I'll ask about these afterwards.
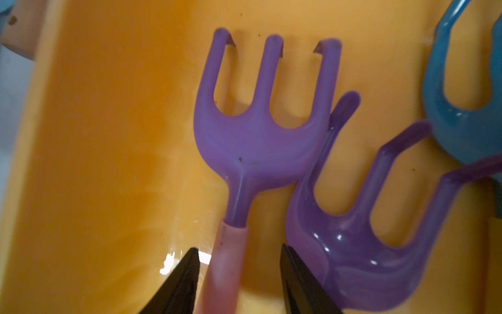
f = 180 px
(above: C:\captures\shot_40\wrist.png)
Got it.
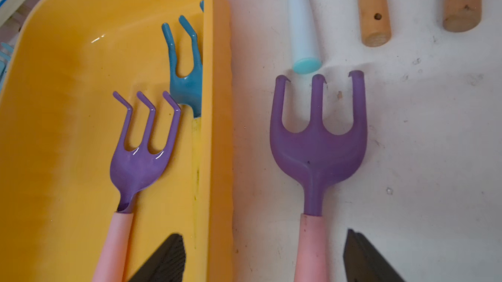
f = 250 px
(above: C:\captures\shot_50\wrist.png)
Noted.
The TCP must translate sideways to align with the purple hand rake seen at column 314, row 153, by 3 cm to the right.
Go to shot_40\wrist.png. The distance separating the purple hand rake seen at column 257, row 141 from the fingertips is 6 cm.
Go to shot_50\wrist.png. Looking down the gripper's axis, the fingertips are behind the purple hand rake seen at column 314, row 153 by 8 cm.
